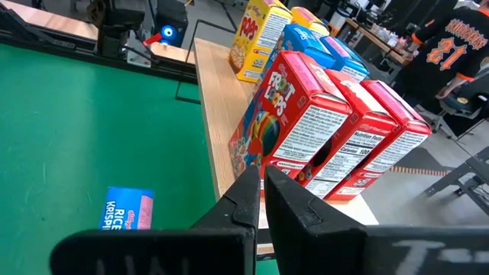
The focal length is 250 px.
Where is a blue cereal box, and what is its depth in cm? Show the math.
Location: (127, 209)
Opposite edges: (105, 208), (151, 211)
Apparent size = sqrt((151 - 105)^2 + (211 - 208)^2) = 46 px
True size: about 3.7 cm
Distance from the camera = focal length * true size / apparent size = 250 * 3.7 / 46 = 20.1 cm
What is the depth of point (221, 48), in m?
0.482
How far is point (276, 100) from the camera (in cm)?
20.7
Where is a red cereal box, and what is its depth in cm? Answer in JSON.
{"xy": [298, 111], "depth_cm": 17.8}
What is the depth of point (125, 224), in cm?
20.0
